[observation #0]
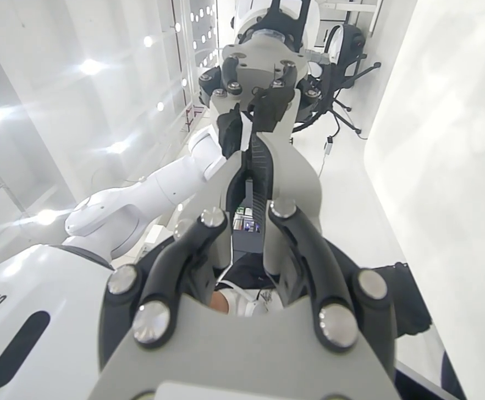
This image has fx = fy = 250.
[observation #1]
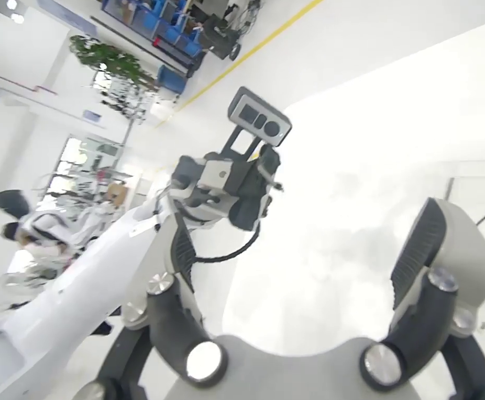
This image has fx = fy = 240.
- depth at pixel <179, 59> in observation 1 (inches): 188.1
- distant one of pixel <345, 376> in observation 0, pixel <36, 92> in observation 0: pixel <36, 92> in observation 0
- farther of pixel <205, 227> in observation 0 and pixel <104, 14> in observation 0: pixel <104, 14> in observation 0
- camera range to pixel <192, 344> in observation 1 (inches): 2.8
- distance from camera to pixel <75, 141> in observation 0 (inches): 151.1
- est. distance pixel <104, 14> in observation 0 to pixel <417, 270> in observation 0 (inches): 208.1
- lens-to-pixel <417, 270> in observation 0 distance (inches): 13.9
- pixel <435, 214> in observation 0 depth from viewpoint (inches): 12.3
